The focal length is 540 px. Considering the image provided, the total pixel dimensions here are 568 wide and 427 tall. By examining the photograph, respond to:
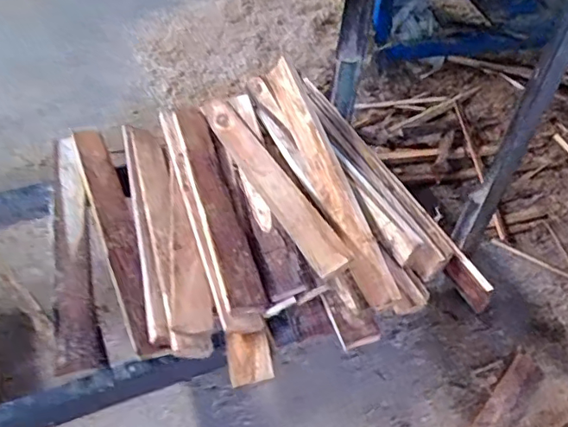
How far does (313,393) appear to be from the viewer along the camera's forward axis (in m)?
0.917

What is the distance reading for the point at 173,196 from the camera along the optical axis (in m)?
0.909

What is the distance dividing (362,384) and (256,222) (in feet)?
1.118

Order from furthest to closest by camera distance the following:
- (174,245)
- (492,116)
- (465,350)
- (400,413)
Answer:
1. (492,116)
2. (465,350)
3. (400,413)
4. (174,245)

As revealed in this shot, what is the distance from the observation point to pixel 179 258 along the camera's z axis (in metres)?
0.789

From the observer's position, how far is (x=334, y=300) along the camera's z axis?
2.540 ft

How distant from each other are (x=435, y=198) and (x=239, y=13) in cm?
84.6

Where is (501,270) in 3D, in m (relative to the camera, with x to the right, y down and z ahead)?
(0.459, 0.121, 1.134)

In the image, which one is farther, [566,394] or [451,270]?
[566,394]

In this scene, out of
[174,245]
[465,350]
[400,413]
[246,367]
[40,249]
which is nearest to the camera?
[246,367]

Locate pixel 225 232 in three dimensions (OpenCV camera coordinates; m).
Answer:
(-0.087, 0.028, 0.804)

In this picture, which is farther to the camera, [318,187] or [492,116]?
[492,116]

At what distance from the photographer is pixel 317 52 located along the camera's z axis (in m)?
1.470

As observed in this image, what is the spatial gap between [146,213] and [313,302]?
30.5 centimetres

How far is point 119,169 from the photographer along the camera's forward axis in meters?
1.033

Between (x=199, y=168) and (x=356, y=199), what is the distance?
268 millimetres

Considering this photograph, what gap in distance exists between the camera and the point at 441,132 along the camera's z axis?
1463 millimetres

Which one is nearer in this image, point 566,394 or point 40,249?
point 566,394

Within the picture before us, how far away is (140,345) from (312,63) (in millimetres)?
996

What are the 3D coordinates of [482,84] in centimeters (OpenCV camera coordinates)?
(61.3, -39.9, 165.9)

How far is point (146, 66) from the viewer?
1.698 metres

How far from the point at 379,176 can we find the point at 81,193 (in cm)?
52.2

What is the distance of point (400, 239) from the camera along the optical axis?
83.1 cm
